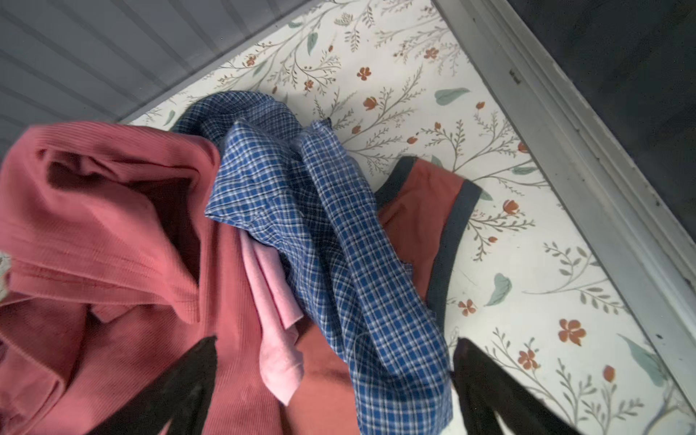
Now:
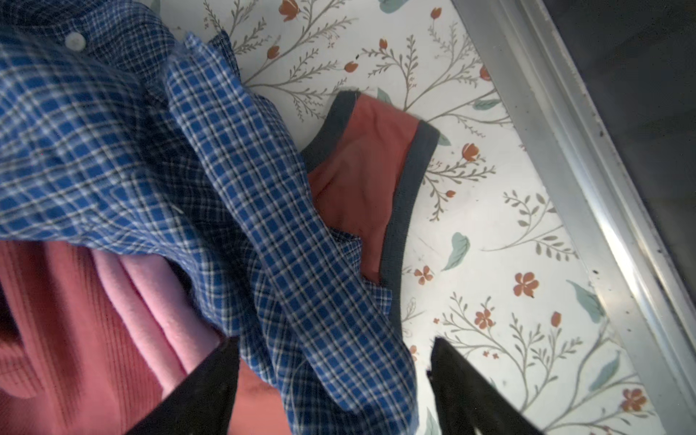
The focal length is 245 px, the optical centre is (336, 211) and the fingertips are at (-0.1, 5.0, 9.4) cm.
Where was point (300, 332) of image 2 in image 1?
[365, 302]
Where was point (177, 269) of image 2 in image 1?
[283, 260]
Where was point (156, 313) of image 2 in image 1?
[270, 282]
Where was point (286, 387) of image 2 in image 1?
[351, 345]
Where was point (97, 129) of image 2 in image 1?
[273, 167]
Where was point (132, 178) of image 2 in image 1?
[284, 193]
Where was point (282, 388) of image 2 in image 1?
[347, 345]
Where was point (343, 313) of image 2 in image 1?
[396, 295]
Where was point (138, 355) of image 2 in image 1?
[254, 308]
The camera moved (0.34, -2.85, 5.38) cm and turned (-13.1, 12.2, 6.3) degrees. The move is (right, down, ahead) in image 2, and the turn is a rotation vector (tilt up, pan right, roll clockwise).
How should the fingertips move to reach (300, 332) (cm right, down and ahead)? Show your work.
In image 1: (365, 302)
Lens distortion: small
Without the rotation = (365, 302) rotated by (13.1, -12.2, -6.3) degrees = (319, 241)
Shift in y = 241 − 332 = -91 px
Pixels from centre = 241 − 211 = 30 px
Depth = (focal length × move down − pixels from centre × move ahead) / shift = (245 × (-2.85) − 30 × 5.38) / (-91) = (-698.25 − 161.4) / (-91) = -859.65 / (-91) = 9.4 cm
Right of the camera ≈ -1.4 cm
Down from the camera ≈ 4.4 cm
From the fingertips = (right, down, depth) − fingertips = (-1.4, 4.4, 9.4) − (-0.1, 5.0, 9.4) = (-1.3, -0.6, 0.0) cm
Between the fingers? yes
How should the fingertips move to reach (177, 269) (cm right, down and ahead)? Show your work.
In image 1: (283, 260)
Lens distortion: small
Without the rotation = (283, 260) rotated by (13.1, -12.2, -6.3) degrees = (230, 213)
Shift in y = 213 − 269 = -56 px
Pixels from centre = 213 − 211 = 2 px
Depth = (focal length × move down − pixels from centre × move ahead) / shift = (245 × (-2.85) − 2 × 5.38) / (-56) = (-698.25 − 10.76) / (-56) = -709.01 / (-56) = 12.7 cm
Right of the camera ≈ -8.3 cm
Down from the camera ≈ 2.8 cm
From the fingertips = (right, down, depth) − fingertips = (-8.3, 2.8, 12.7) − (-0.1, 5.0, 9.4) = (-8.2, -2.2, 3.3) cm
Between the fingers? no
